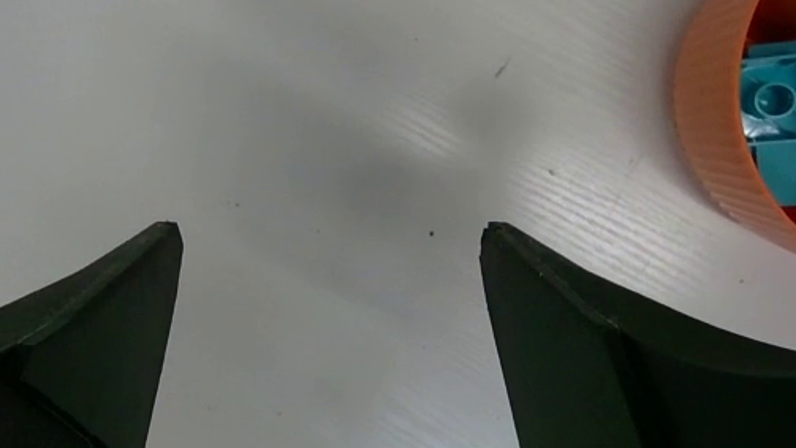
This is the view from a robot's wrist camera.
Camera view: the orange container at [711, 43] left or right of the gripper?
Right

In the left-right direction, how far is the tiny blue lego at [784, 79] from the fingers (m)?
Right by 0.166 meters

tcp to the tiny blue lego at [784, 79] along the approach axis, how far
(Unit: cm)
8.3 centimeters

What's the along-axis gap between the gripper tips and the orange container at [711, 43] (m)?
0.100 meters

